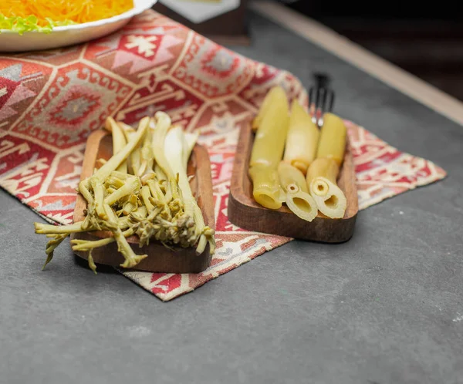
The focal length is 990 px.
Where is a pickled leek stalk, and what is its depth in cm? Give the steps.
Position in the image: (270, 149)
Opposite edges: (264, 205), (276, 88)
Apparent span = √((276 − 264)² + (205 − 88)²) = 118 px
Real span ≈ 13.2 cm
Depth = focal length × real span ÷ apparent span = 990 × 13.2 ÷ 118 = 110.7 cm
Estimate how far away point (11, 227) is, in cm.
100.9
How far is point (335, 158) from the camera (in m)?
1.107
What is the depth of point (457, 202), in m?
1.132
